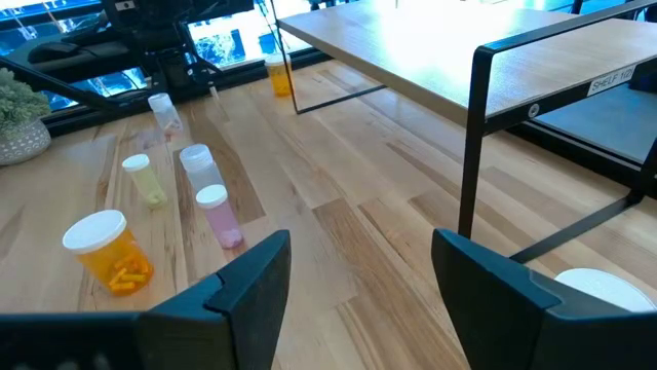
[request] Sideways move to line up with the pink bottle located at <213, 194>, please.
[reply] 0.119 m left.
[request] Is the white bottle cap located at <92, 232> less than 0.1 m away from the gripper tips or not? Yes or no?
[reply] No.
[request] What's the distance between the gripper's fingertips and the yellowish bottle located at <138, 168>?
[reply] 0.340 m.
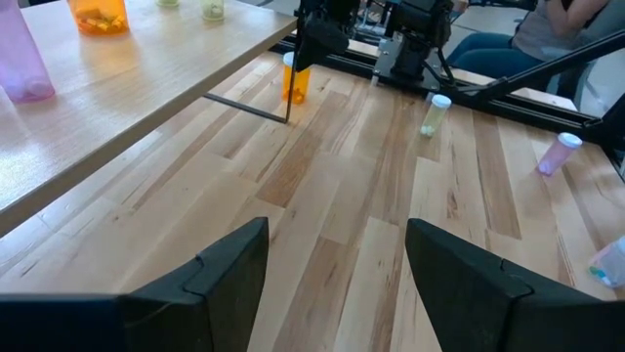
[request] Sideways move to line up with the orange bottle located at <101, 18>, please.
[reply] 0.188 m left.
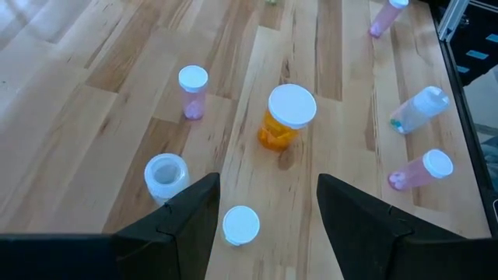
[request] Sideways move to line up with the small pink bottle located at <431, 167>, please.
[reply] 0.160 m right.
